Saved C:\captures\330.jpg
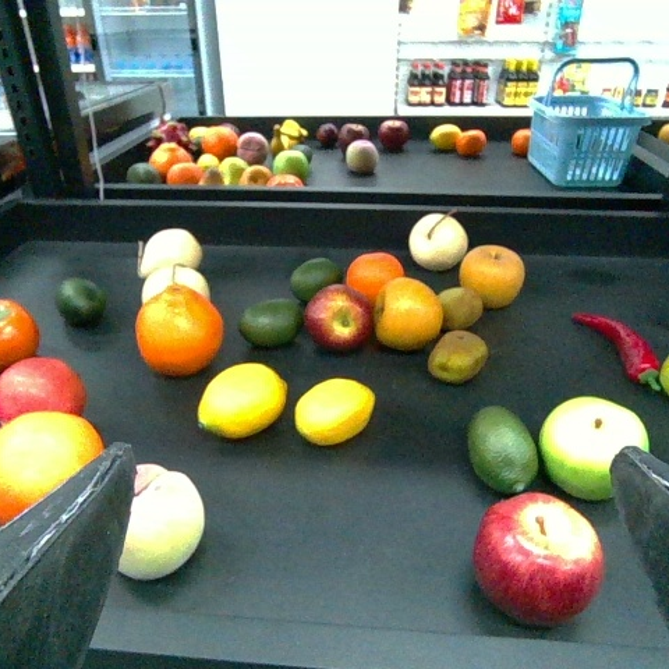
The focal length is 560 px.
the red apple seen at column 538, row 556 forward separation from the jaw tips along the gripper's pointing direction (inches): 6.2
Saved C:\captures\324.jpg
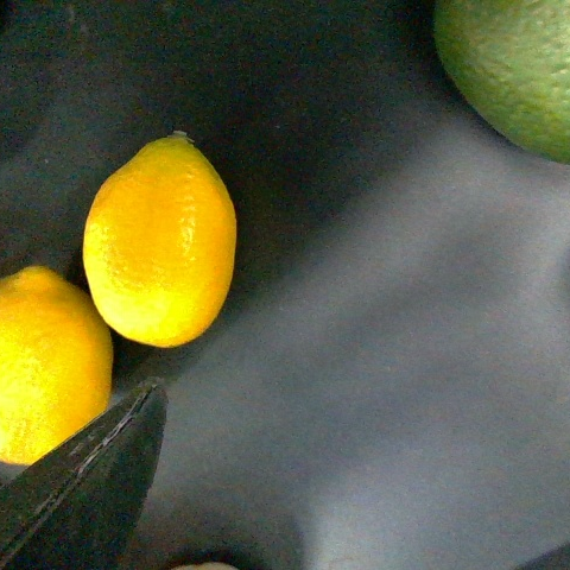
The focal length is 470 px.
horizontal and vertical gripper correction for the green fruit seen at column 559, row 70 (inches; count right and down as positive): (2.4, -2.2)
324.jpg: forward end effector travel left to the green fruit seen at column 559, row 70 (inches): 3.1
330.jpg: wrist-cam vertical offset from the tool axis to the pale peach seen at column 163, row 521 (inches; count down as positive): 9.3
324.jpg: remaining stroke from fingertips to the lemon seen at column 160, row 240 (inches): 3.1
